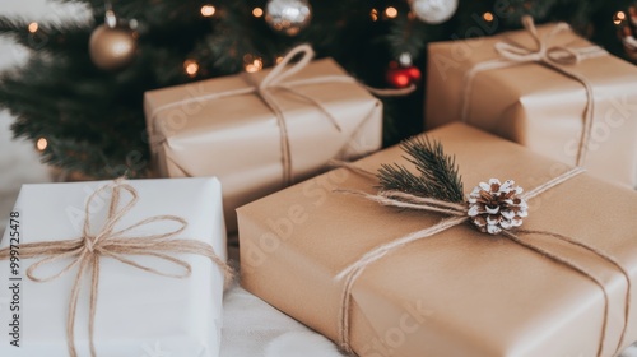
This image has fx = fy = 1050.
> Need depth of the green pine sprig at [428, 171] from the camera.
29 in
